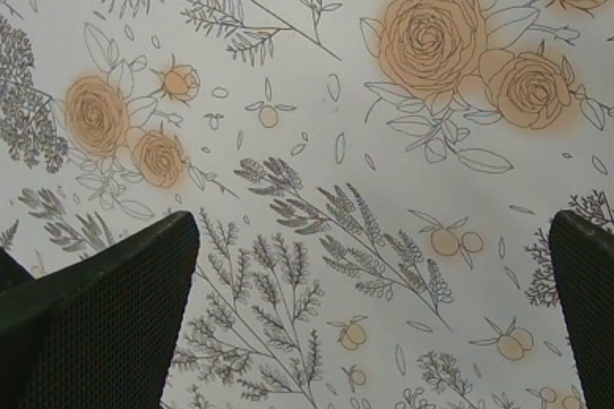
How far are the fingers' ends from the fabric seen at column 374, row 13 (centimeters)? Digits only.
11.0
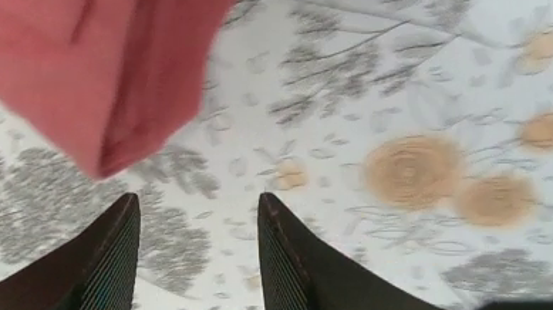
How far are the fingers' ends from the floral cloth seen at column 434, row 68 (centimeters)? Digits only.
11.9
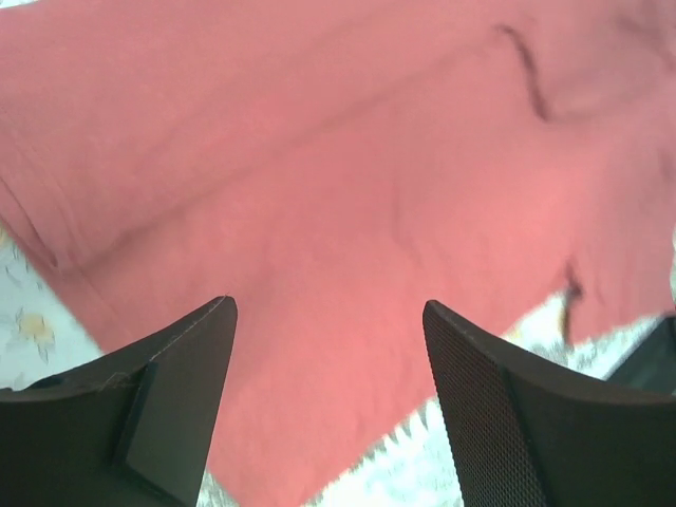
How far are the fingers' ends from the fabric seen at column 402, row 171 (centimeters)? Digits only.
20.9
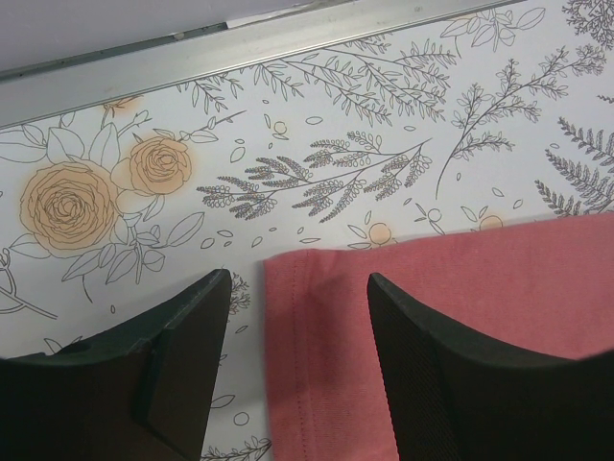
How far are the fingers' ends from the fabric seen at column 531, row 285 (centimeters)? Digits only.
12.1
